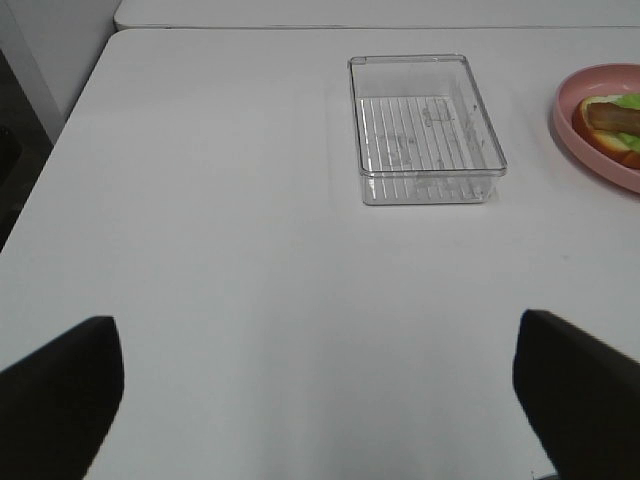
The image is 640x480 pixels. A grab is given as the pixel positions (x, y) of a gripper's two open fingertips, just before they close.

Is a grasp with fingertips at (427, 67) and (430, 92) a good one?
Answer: Yes

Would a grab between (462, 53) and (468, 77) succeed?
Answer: No

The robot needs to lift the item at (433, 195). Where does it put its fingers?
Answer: [[448, 121], [492, 116]]

